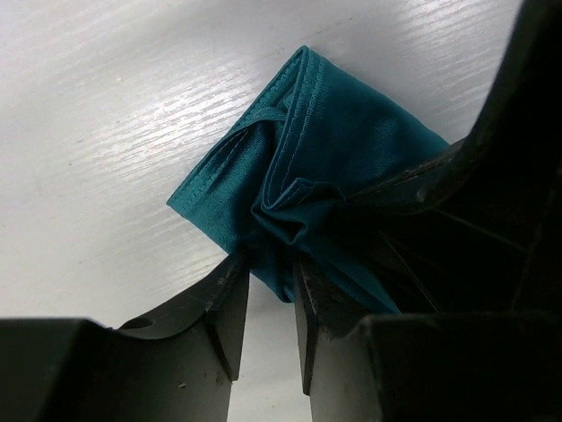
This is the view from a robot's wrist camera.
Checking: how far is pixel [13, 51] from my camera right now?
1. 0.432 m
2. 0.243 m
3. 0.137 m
3
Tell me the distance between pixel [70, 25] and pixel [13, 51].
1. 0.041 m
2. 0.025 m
2
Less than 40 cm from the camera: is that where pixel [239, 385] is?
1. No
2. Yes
2
